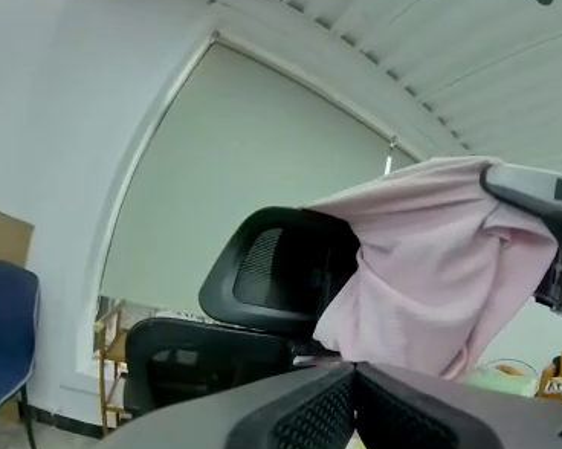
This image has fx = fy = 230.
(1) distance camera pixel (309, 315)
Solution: 0.31m.
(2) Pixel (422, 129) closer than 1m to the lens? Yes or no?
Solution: No.
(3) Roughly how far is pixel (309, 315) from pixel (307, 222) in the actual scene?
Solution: 0.13m.
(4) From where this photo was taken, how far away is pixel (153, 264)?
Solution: 1.34m.
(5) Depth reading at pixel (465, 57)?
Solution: 1.21m.
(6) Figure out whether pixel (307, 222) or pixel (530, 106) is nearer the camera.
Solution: Pixel (307, 222).
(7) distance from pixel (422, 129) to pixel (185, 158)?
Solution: 2.04m.
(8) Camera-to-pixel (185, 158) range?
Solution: 1.46m.
